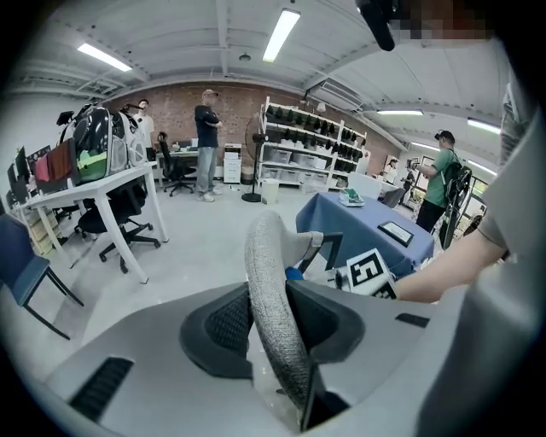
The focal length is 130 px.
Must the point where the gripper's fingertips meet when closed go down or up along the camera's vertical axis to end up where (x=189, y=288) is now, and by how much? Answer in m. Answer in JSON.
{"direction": "down", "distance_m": 0.448}

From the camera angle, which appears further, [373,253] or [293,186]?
[293,186]

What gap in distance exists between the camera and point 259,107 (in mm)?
2663

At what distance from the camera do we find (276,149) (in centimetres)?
281.7

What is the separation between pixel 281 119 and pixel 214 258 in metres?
2.992

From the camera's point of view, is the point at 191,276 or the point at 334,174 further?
the point at 334,174

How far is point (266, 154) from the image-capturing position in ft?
9.376

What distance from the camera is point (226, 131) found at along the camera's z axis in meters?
2.769

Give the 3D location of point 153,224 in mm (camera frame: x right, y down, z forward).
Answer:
(-1445, 72, 1274)

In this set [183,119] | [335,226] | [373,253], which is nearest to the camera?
[373,253]

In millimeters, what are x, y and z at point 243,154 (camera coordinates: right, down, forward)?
(-695, -1690, 3113)

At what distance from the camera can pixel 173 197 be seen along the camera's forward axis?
2009mm

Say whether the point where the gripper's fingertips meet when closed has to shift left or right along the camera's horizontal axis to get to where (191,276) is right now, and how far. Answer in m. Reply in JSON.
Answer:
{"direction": "left", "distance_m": 0.619}

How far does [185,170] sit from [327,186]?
3.542m

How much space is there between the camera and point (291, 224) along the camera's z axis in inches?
70.04

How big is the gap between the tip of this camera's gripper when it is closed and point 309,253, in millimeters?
357

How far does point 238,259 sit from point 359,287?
1.078 meters

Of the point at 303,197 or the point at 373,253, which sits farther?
the point at 303,197

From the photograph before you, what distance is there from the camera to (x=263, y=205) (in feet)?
7.196

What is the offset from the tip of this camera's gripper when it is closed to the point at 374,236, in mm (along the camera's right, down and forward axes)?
(421, 20, 334)

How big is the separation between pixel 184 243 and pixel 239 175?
2.272 metres

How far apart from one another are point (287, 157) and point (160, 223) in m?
2.845

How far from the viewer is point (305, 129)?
2.689 m

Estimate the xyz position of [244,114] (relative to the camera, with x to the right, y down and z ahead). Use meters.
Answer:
(-0.644, -2.596, 2.672)

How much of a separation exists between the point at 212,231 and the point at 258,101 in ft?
10.926

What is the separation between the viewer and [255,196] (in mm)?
2376

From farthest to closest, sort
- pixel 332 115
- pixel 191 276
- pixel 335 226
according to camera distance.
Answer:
pixel 332 115, pixel 191 276, pixel 335 226
